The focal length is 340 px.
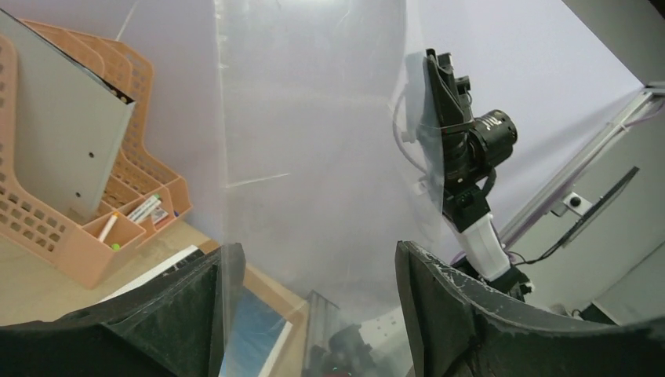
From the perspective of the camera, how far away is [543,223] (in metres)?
0.91

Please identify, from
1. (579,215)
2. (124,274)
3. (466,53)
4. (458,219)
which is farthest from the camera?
(579,215)

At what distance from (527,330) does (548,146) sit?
91.1 cm

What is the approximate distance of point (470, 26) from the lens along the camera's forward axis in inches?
28.62

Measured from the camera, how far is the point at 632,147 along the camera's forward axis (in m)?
2.31

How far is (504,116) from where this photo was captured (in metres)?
0.44

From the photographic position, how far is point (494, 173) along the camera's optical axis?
46.6cm

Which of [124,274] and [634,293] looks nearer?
[124,274]

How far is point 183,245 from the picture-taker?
2.506 feet

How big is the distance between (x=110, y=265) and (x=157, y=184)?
0.24 metres

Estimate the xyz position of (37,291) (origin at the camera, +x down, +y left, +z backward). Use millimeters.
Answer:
(144, 434, -481)

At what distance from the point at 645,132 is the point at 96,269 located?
308.1cm

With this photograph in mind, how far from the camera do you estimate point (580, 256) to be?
258.9 centimetres

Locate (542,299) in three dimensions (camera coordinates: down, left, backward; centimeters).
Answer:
(87.7, -166.7, -271.8)

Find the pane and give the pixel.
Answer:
(314,142)

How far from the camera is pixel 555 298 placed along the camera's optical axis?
271.6cm

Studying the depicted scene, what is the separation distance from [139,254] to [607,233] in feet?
10.09

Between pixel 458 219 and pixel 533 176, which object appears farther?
pixel 533 176
